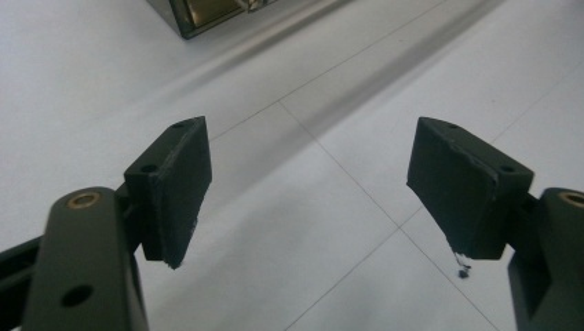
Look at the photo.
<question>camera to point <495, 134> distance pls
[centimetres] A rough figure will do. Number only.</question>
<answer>16</answer>
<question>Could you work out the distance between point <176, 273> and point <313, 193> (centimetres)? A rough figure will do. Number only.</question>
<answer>7</answer>
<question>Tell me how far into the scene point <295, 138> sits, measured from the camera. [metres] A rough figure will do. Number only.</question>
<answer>0.16</answer>
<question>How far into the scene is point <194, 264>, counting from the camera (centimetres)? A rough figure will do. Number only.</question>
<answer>13</answer>
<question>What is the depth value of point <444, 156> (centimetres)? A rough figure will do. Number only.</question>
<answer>9</answer>
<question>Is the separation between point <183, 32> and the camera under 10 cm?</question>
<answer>No.</answer>
